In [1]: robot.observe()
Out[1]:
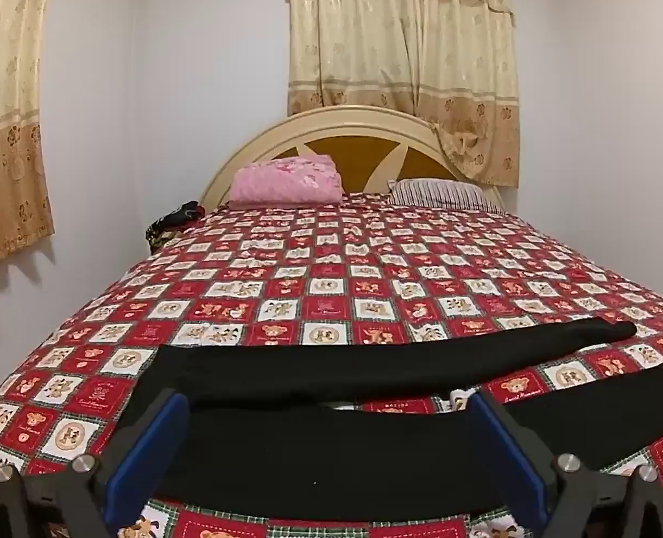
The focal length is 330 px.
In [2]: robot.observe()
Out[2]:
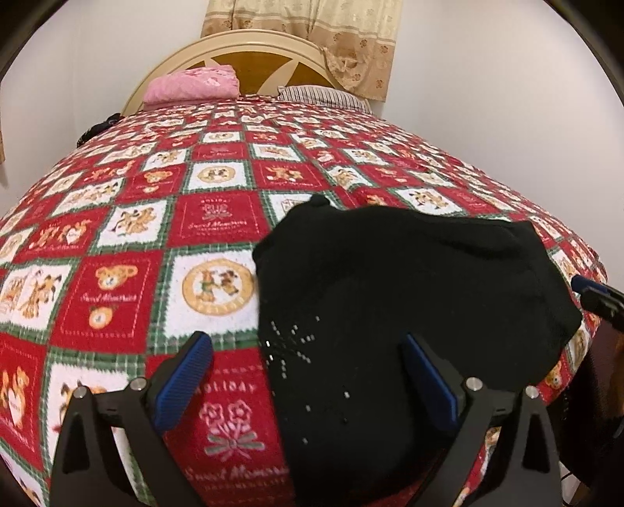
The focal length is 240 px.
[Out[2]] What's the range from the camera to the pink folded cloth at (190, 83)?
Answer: about 89.8 centimetres
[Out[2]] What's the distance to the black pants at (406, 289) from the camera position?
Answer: about 12.5 centimetres
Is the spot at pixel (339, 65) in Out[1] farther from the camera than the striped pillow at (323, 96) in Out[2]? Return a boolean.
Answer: true
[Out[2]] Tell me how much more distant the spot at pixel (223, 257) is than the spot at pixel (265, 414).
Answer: about 7.5 centimetres
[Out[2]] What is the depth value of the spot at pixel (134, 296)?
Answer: about 13.3 centimetres
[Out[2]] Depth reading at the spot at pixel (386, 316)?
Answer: about 11.8 centimetres
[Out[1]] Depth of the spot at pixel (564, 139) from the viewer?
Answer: about 176.3 centimetres
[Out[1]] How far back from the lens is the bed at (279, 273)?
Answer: about 80.9 centimetres
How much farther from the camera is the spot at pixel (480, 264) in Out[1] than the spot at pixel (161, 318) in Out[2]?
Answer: 73.4 centimetres
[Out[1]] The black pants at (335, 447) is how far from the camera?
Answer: about 31.6 centimetres
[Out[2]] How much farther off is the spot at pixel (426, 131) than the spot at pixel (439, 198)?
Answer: about 139.8 centimetres
